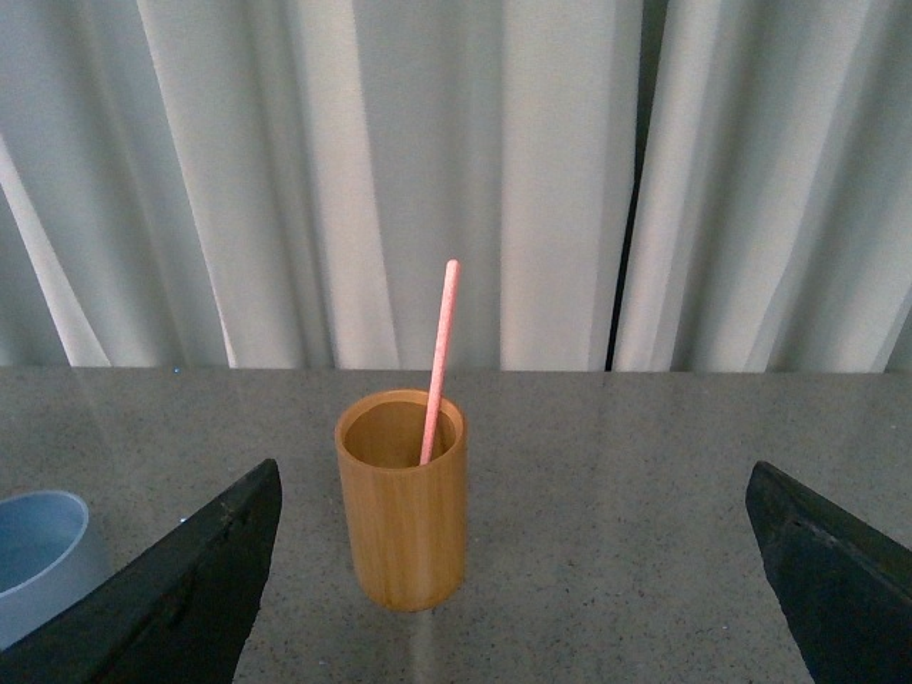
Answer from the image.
Does the pinkish chopstick sit on the left-hand side of the gripper in this picture?
Answer: yep
After going 6 centimetres forward, am I still short of the blue cup?
Answer: yep
Camera view: the blue cup left or right of the gripper?
Answer: left
Find how much the blue cup is above or below the end effector axis, per the wrist camera. In centimetres, please. A rough figure will do.
Answer: down by 17 centimetres
Robot, how far forward along the gripper's axis is the pinkish chopstick from your fingertips? In centimetres, please. A rough figure will do.
Answer: about 26 centimetres
